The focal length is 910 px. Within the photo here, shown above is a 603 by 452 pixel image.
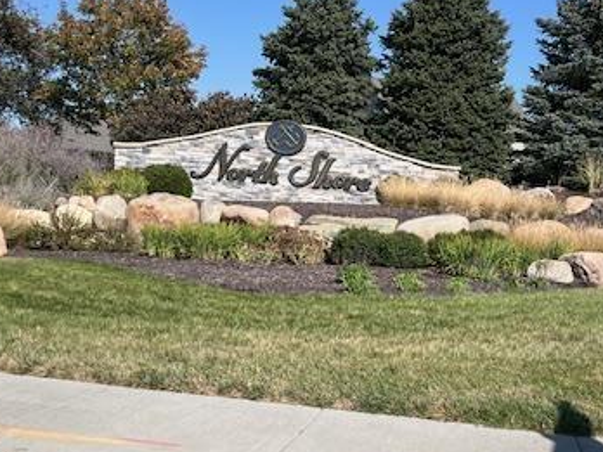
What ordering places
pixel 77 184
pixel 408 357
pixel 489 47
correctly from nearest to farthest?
pixel 408 357, pixel 77 184, pixel 489 47

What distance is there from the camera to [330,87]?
3437 centimetres

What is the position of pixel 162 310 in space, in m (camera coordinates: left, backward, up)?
(1.50, -9.80, -0.91)

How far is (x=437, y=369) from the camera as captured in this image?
22.9 feet

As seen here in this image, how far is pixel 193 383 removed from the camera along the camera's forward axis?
21.5 ft

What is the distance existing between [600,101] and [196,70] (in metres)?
19.1

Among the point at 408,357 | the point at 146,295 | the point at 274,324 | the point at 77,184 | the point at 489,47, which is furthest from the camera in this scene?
the point at 489,47

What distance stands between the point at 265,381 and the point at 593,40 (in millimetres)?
25954

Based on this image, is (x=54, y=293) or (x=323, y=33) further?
(x=323, y=33)

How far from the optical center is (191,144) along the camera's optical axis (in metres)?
25.4

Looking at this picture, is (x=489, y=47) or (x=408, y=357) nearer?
(x=408, y=357)

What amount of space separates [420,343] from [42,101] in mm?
31338

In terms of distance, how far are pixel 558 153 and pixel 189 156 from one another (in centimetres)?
1145

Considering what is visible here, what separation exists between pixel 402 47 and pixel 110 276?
22909 mm

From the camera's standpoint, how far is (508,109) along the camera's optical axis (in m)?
32.3

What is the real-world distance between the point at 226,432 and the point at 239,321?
3756 millimetres

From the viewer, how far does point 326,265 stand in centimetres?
1469

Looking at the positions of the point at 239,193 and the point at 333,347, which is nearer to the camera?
the point at 333,347

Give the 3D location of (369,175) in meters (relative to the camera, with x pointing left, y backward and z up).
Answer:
(-1.87, -24.94, 1.36)

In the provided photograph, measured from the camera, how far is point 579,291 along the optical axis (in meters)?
11.8

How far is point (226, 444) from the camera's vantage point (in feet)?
17.1

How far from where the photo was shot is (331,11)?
35.3 m

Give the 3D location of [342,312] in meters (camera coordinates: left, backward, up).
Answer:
(-0.44, -9.88, -0.95)
